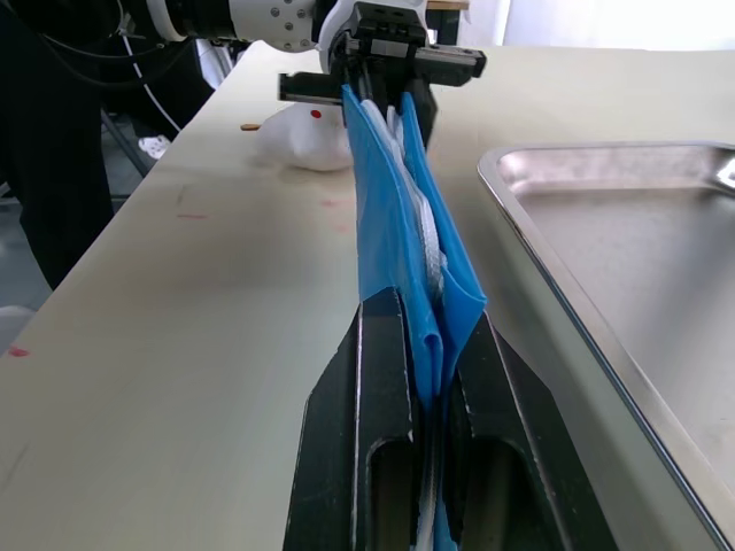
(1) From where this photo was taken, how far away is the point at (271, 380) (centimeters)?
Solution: ~16.5 centimeters
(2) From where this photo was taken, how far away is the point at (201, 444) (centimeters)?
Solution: ~14.4 centimeters
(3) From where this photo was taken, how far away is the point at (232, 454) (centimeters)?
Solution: ~14.1 centimeters
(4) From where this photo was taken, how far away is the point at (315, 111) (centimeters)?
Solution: ~28.6 centimeters
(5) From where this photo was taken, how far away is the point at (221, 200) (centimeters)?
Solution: ~27.9 centimeters
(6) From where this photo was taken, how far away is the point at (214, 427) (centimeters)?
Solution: ~14.9 centimeters
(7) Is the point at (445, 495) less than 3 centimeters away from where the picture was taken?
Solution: No
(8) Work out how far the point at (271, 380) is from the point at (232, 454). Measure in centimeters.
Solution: ~3.1 centimeters
